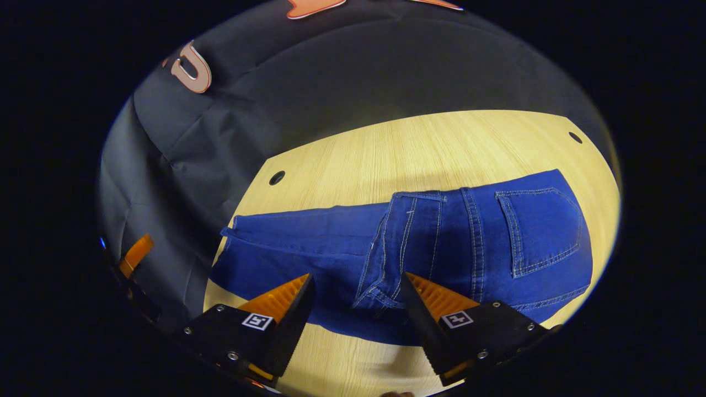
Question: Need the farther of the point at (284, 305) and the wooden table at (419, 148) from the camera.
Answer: the wooden table at (419, 148)

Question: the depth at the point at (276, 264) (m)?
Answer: 0.251 m

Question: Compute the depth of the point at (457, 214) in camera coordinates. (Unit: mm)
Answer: 169 mm

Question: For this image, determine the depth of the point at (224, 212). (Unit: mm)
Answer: 628 mm

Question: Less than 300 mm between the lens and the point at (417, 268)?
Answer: yes

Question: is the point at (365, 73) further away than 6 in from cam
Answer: yes

